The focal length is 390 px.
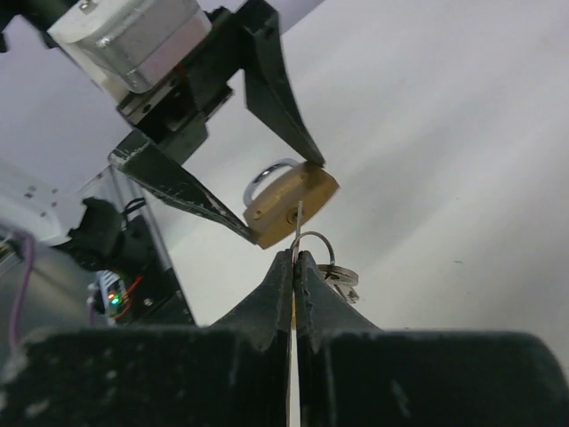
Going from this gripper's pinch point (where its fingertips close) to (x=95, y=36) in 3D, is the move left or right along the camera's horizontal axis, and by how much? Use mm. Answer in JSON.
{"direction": "left", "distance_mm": 70}

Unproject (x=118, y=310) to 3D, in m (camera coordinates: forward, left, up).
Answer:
(0.590, 0.251, -0.147)

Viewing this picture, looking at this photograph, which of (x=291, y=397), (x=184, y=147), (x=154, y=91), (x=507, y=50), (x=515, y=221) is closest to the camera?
(x=291, y=397)

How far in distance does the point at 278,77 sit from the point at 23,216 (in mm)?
389

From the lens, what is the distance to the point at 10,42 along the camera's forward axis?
2.083 feet

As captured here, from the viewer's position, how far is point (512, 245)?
39.6 centimetres

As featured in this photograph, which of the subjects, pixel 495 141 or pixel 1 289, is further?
pixel 1 289

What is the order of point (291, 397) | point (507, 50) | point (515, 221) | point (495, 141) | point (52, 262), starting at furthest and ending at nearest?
1. point (52, 262)
2. point (507, 50)
3. point (495, 141)
4. point (515, 221)
5. point (291, 397)

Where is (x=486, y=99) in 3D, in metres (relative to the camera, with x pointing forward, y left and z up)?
(0.500, -0.270, 0.152)

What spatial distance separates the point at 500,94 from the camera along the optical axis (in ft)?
1.621

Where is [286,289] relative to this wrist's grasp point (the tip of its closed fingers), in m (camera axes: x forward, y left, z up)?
(-0.047, 0.003, -0.003)

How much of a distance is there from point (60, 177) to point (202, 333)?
90.9 cm

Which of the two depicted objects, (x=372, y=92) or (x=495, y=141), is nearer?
(x=495, y=141)

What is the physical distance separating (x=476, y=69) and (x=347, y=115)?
19.2cm

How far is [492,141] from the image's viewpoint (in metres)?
0.466

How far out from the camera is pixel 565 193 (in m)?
0.397

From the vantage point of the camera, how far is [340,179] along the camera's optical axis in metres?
0.542

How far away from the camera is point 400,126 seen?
54.1 centimetres

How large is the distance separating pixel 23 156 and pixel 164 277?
41.6 cm

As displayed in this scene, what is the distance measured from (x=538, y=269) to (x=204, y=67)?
0.366 meters

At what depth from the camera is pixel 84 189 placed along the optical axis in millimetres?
839

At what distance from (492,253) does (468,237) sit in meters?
0.030

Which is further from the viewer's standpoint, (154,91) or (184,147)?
(184,147)

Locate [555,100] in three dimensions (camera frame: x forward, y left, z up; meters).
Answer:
(0.456, -0.333, 0.139)

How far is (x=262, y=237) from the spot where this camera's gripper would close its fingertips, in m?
0.111

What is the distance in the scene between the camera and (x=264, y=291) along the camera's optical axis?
0.328ft

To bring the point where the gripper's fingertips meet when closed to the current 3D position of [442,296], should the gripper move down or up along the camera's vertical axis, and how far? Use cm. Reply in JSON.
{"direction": "down", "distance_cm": 7.1}
